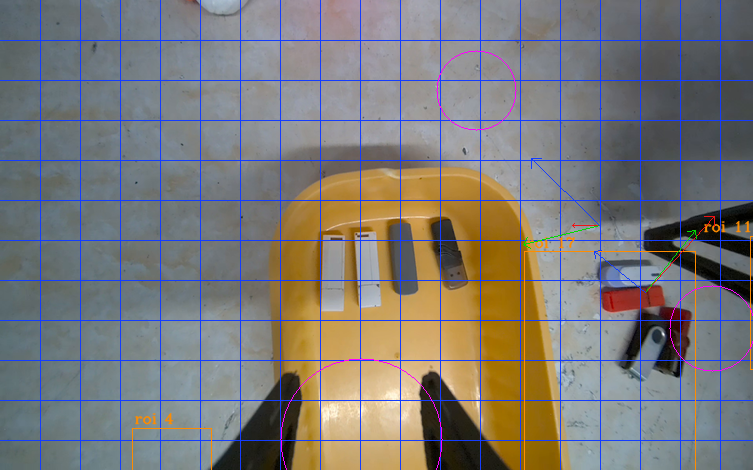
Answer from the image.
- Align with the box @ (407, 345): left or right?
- Right.
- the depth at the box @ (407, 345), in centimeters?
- 21.4 centimeters.
